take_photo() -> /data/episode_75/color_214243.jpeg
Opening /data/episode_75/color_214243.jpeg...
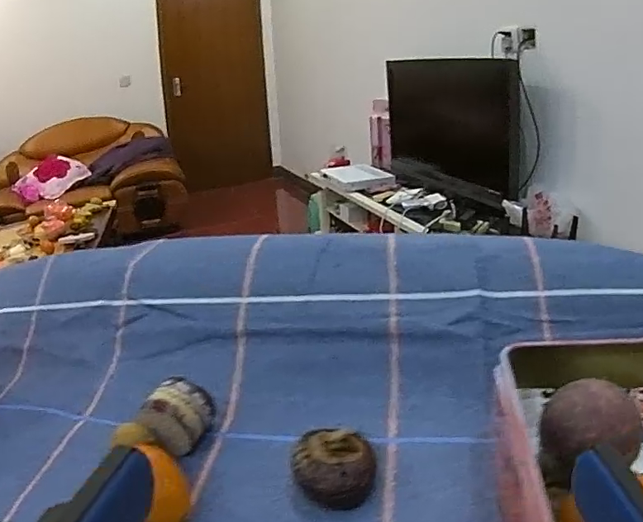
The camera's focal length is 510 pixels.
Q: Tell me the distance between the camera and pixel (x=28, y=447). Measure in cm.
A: 24.4 centimeters.
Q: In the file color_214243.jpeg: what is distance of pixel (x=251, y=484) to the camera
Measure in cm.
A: 21.9 centimeters.
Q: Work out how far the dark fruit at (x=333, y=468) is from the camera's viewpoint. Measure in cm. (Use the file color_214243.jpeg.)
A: 20.1 centimeters.
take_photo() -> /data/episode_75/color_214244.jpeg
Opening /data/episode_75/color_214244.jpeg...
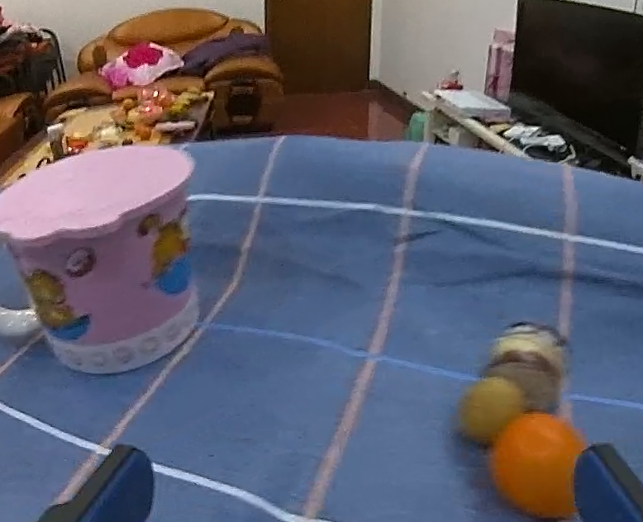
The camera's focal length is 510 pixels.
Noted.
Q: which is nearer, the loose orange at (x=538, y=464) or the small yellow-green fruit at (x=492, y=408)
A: The loose orange.
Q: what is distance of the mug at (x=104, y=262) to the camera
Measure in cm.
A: 19.4 centimeters.
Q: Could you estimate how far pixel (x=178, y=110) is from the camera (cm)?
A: 189.9 centimeters.
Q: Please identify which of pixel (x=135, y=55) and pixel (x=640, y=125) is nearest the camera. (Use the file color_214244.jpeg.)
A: Pixel (x=640, y=125).
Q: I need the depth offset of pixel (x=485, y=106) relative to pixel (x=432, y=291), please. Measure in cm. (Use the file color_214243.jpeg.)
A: 121.1 centimeters.
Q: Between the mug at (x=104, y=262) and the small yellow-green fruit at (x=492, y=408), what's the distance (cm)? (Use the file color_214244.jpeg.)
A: 16.2 centimeters.
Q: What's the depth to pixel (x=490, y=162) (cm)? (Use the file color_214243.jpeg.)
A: 155.0 centimeters.
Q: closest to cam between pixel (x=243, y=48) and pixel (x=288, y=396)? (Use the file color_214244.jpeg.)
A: Pixel (x=288, y=396).
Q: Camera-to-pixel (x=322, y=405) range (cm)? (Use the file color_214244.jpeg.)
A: 20.3 centimeters.
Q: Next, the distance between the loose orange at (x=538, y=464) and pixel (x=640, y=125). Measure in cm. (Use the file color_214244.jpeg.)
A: 148.4 centimeters.
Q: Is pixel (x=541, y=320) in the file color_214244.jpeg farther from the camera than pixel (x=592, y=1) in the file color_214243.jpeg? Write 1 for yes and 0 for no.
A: 0
